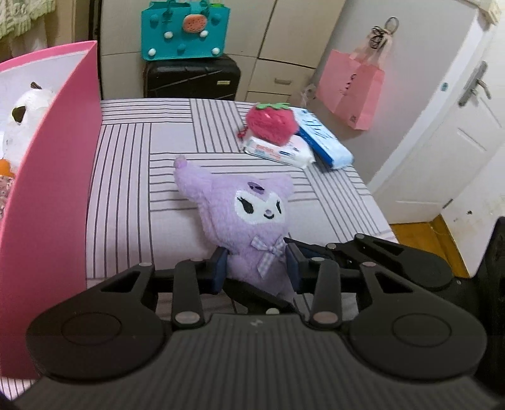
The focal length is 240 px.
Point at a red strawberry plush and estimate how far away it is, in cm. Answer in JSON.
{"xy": [271, 123], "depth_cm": 24.3}
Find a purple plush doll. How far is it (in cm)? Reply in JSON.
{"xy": [252, 205], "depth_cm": 15.6}
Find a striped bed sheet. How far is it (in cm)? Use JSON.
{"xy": [142, 158], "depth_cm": 22.5}
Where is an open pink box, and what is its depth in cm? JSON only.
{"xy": [54, 189], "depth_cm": 9.9}
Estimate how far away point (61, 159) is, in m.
0.11
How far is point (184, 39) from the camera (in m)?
0.62
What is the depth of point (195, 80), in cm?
71.0
